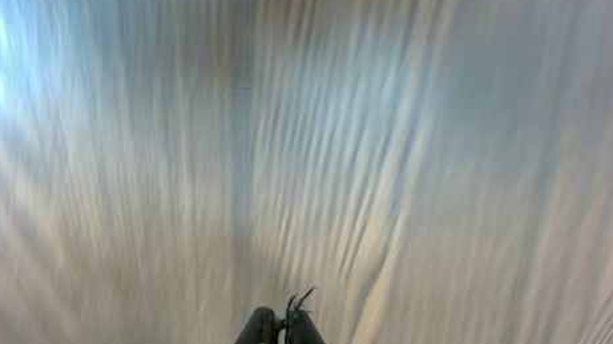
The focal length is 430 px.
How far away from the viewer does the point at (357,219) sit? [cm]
approx. 20.8 centimetres
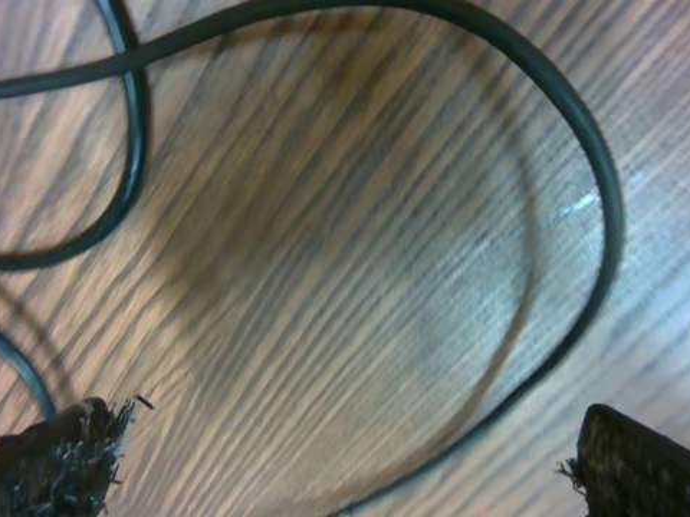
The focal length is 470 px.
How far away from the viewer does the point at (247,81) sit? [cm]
approx. 11.1 centimetres
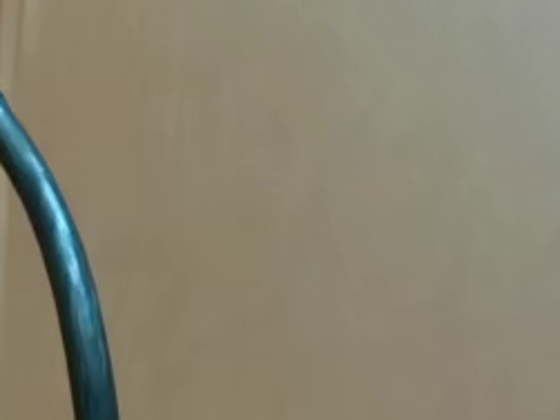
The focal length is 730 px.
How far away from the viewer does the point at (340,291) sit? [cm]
approx. 29.2 centimetres
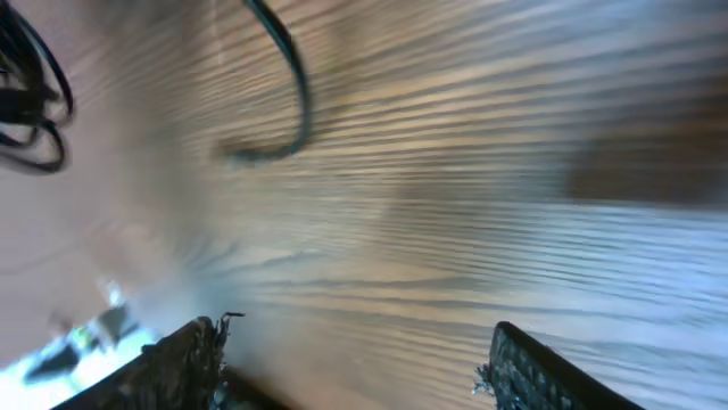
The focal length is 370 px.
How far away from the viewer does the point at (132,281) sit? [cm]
approx. 60.4 centimetres
